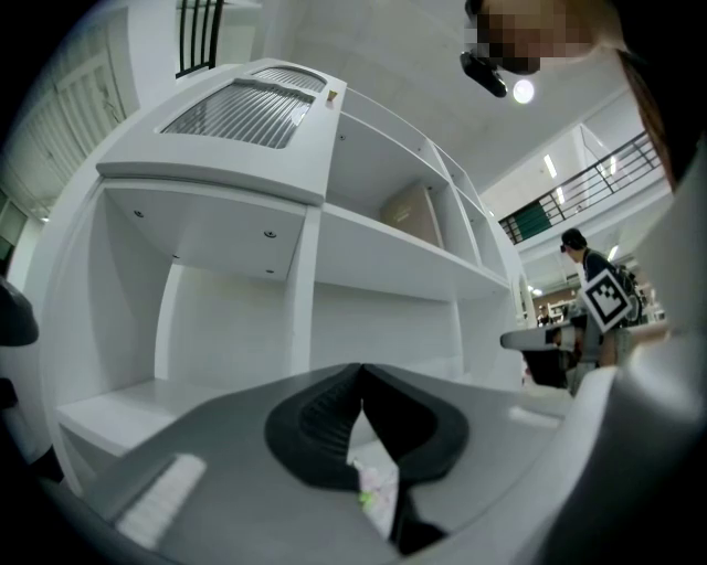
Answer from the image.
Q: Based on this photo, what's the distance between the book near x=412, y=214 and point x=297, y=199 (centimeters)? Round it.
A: 39 centimeters
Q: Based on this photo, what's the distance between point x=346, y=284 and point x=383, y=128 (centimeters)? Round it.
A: 67 centimeters
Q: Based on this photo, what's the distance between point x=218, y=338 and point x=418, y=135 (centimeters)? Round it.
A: 98 centimeters
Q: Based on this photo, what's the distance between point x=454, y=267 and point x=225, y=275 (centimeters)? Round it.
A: 51 centimeters
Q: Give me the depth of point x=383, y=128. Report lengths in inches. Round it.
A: About 21 inches from the camera.
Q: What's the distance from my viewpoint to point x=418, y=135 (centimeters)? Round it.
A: Estimated at 56 centimeters.
